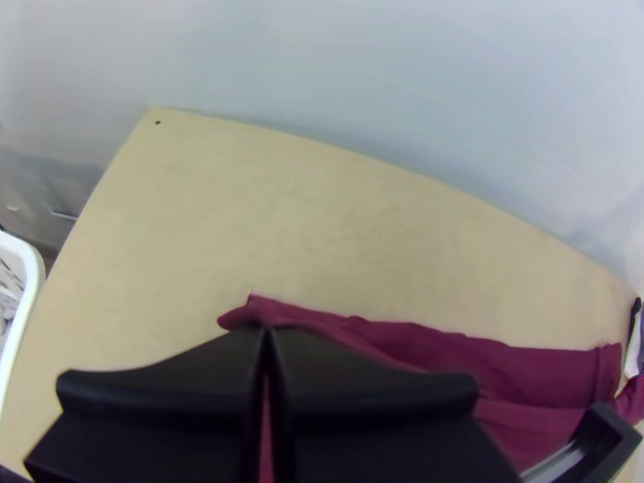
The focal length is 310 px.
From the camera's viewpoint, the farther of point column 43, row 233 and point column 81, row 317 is point column 43, row 233.
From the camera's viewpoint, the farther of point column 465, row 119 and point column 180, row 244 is point column 465, row 119.
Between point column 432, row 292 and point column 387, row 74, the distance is 0.223 meters.
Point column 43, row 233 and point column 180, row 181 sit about 0.843 meters from each other.
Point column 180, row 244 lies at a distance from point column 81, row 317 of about 0.110 meters.
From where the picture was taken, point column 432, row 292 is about 0.293 meters away.
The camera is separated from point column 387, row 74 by 0.282 meters.
